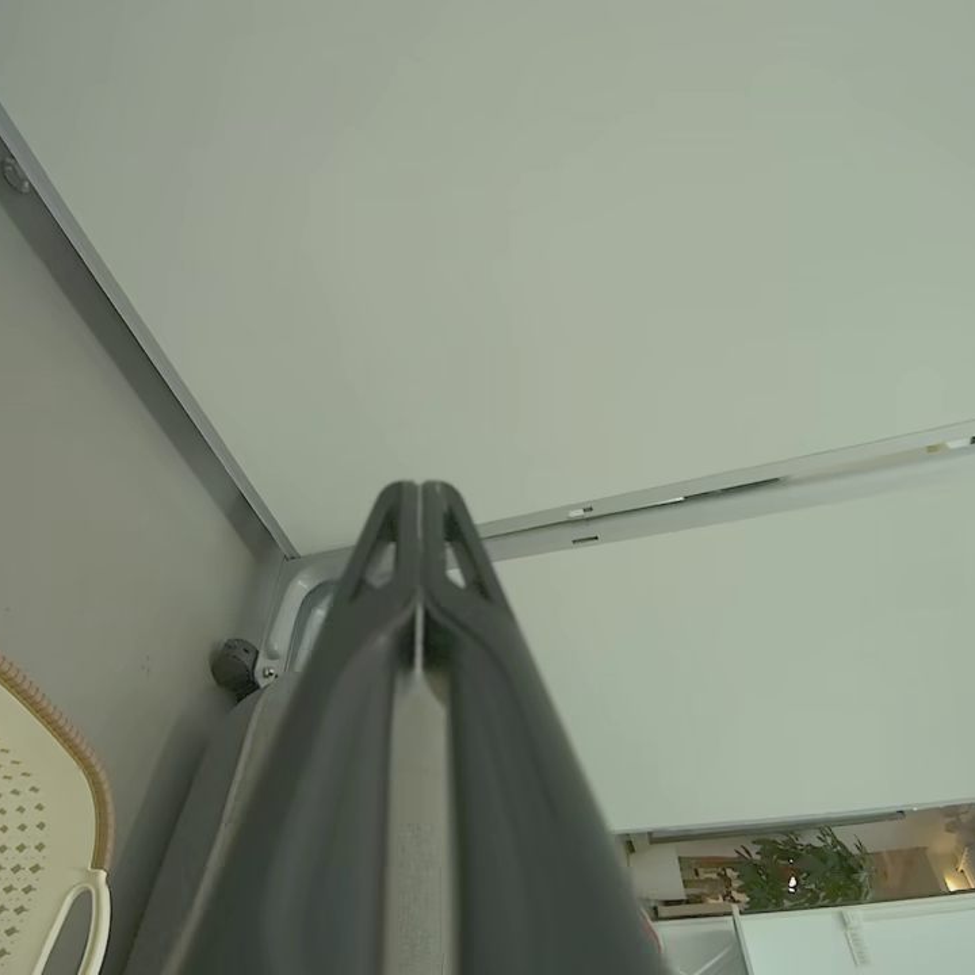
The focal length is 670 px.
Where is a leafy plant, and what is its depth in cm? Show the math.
Position in the image: (799, 867)
Edges: (734, 877), (868, 862)
Size in the image = √((868 − 734)² + (877 − 862)²) = 135 px
Physical size ≈ 81.5 cm
Distance = focal length × physical size ÷ size in the image = 670 × 81.5 ÷ 135 = 404.5 cm
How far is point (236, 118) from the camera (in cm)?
58.7
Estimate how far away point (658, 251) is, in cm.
64.1
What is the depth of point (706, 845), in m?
4.46
